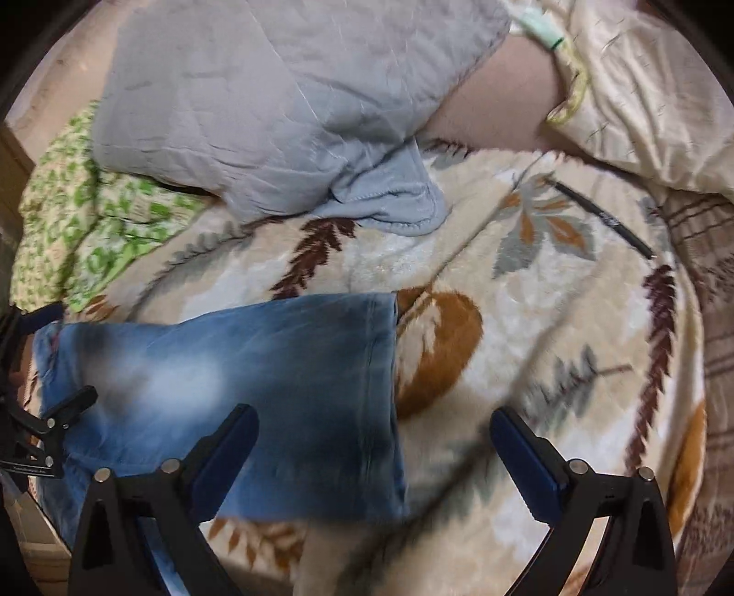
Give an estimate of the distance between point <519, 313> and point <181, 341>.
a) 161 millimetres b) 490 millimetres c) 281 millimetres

c

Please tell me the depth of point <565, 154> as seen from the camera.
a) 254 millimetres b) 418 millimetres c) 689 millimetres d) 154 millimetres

a

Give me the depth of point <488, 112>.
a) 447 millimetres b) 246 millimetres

b

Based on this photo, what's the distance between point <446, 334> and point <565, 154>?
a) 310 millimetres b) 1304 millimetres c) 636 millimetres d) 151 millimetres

a

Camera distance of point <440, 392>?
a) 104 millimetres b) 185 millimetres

b

